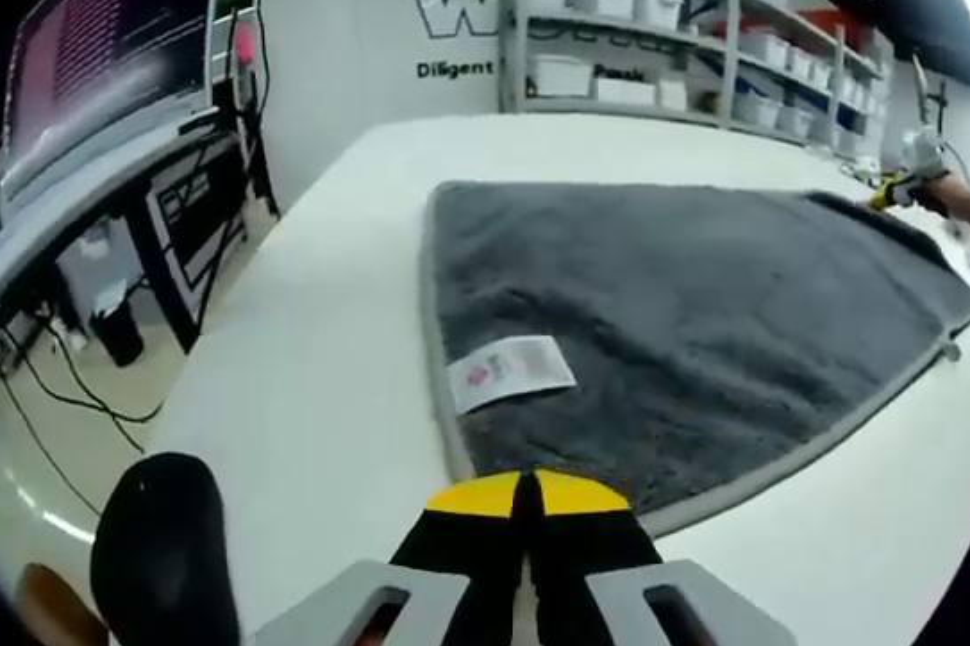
Measure longest side of the white label at column 515, row 364. Measure in cm. No need to be exact. Return JSON. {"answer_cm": 5}
i need the depth for the white label at column 515, row 364
Measure in cm. No need to be exact. Return JSON. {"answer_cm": 17}
Camera-to-grey towel at column 733, row 329 range in cm? No need to be exact. Return JSON. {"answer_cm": 19}
